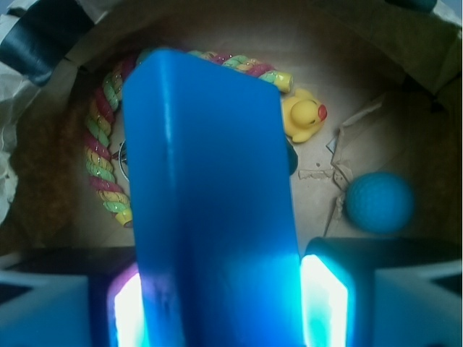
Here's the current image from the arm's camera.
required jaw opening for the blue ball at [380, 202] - 4 cm
